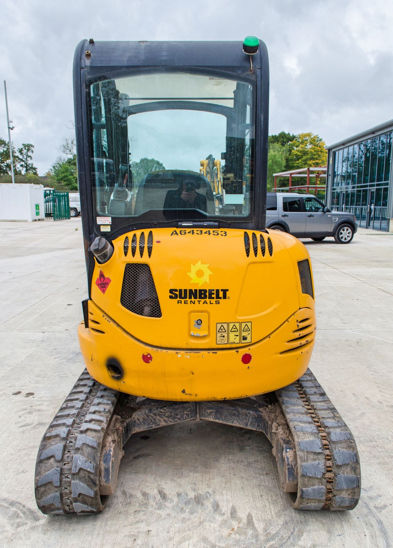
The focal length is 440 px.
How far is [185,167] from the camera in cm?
301

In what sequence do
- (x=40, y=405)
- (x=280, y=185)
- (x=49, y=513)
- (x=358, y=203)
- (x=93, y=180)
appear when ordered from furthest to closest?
(x=280, y=185), (x=358, y=203), (x=40, y=405), (x=93, y=180), (x=49, y=513)

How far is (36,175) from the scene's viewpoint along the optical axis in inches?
2404

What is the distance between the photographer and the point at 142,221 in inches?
118

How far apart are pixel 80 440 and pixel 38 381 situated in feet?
6.93

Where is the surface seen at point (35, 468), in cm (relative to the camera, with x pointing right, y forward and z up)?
(-100, 274, -120)

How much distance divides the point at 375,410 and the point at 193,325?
2.29m

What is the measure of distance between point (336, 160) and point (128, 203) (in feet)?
100

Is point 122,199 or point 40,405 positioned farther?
point 40,405

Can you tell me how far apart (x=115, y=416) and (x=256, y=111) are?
2.21 m

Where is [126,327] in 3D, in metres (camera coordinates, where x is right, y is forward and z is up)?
(-0.41, 2.59, -0.31)

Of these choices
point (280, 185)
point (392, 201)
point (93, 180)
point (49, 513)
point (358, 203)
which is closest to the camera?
point (49, 513)

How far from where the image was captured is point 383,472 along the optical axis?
3.02 metres

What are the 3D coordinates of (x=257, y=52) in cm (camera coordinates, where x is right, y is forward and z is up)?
(40, 292, 146)

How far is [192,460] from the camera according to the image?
3154mm

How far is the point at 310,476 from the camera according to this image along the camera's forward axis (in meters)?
2.46

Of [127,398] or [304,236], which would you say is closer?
[127,398]

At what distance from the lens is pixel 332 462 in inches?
98.5

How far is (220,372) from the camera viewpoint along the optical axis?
100 inches

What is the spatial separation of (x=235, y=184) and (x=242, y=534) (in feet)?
7.04

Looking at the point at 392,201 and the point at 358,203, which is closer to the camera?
the point at 392,201

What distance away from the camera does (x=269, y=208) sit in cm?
1551

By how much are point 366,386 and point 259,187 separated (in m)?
2.49
